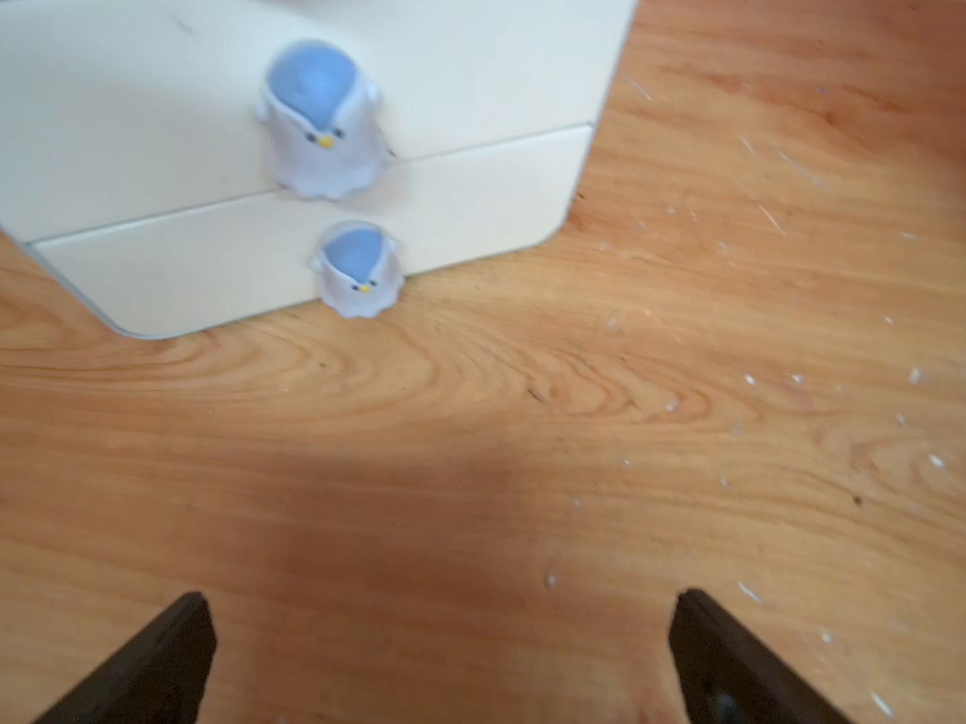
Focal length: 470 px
Prompt: Gripper needs to face the white drawer box at (414, 57). What's the shift across and up/down? [m] Roughly is fine.
Response: 0.01 metres to the left, 0.10 metres up.

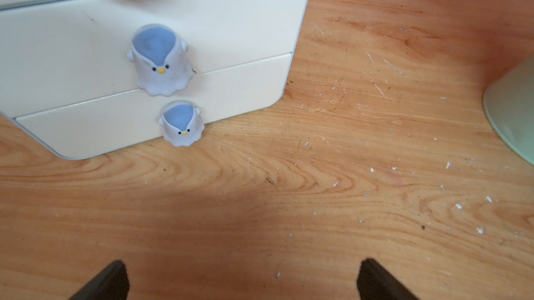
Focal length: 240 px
Prompt: Gripper needs to face the pale drawer box at (118, 60). What's the shift across and up/down? [m] Roughly is fine.
Response: 0.06 metres to the left, 0.07 metres up.

